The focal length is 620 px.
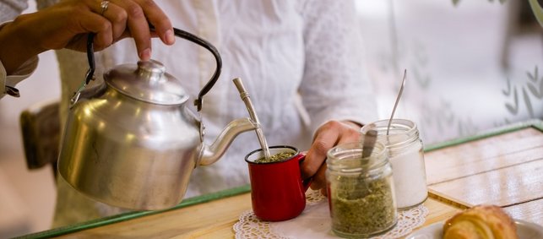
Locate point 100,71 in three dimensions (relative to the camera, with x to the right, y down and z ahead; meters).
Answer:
(-0.27, -0.08, 0.98)

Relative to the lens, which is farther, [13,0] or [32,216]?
[32,216]

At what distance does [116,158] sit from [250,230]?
9.2 inches

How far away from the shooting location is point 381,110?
9.85 feet

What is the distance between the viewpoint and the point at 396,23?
8.89 feet

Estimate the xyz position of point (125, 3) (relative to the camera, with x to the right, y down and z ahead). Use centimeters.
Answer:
(-22, -17, 92)

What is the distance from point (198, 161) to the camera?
2.99 ft

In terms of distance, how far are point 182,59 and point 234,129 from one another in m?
0.45

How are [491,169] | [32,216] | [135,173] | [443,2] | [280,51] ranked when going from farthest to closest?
[32,216] > [443,2] > [280,51] > [491,169] > [135,173]

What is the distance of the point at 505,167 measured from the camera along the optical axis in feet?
3.59

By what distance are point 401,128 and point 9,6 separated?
33.5 inches

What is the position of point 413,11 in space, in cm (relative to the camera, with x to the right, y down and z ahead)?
(61, -47, 266)

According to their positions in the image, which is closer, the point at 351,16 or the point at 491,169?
the point at 491,169

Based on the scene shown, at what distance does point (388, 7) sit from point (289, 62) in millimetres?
1428

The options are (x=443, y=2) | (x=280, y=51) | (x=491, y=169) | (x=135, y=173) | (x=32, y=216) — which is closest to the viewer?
(x=135, y=173)

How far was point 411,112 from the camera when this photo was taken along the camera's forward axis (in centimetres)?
272

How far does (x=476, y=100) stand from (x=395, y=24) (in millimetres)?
520

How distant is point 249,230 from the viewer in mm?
927

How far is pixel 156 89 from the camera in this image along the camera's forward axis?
0.84m

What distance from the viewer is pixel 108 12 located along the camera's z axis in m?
0.90

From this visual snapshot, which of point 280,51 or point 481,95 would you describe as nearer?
point 280,51

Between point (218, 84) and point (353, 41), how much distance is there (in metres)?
0.37

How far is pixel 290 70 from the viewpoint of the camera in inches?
56.2
